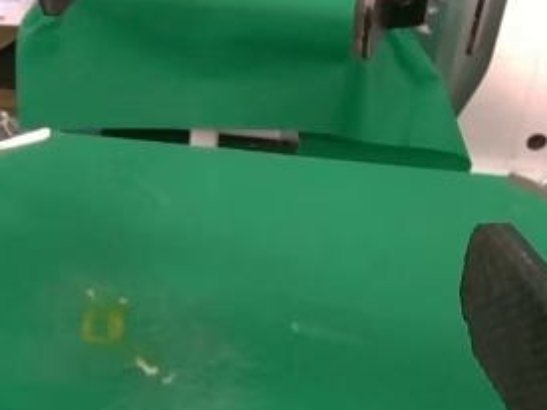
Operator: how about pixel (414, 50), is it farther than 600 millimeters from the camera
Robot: Yes.
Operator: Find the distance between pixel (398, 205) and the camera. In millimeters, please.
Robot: 826 millimeters.
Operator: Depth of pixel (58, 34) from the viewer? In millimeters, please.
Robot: 1231 millimeters.
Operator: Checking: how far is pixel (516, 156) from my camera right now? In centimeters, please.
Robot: 189.5 centimeters.
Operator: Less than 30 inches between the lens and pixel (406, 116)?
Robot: No.
